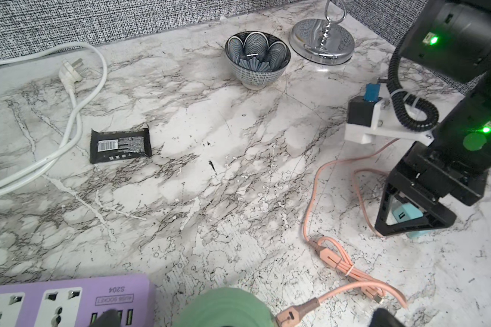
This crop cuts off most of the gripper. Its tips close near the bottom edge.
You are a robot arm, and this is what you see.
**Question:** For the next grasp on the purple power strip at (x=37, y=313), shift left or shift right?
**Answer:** left

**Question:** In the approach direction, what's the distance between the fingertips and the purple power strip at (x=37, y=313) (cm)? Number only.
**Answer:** 8.3

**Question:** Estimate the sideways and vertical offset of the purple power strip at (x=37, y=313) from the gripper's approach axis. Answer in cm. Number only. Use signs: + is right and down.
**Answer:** (-17.8, 10.9)

